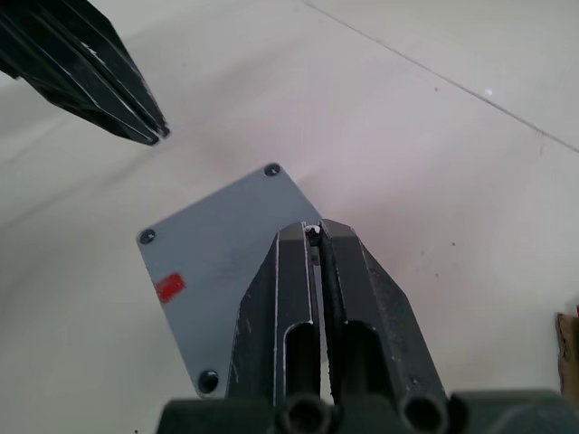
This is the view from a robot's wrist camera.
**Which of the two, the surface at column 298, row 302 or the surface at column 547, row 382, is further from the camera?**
the surface at column 547, row 382

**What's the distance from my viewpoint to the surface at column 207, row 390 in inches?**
4.1 inches

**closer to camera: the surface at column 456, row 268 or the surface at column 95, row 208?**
the surface at column 456, row 268

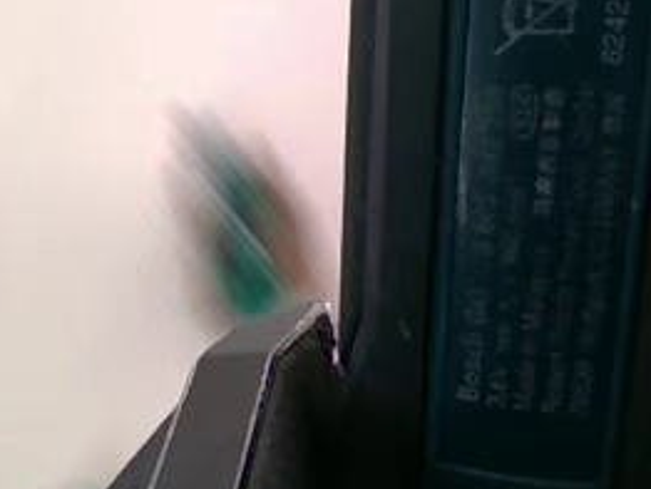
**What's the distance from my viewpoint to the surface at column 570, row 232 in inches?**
2.6 inches

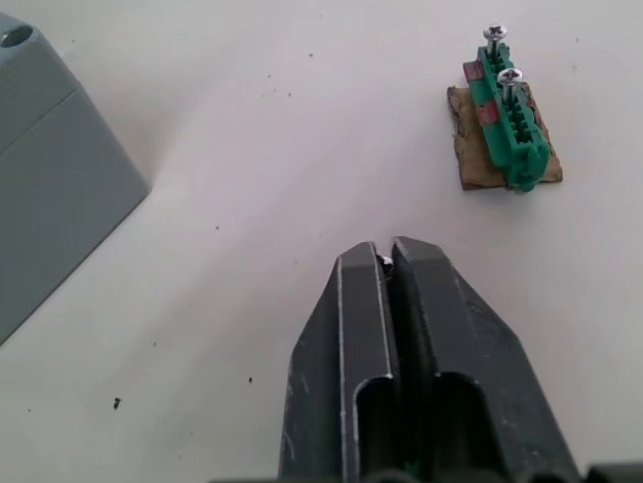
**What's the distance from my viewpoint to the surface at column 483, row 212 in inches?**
4.9 inches

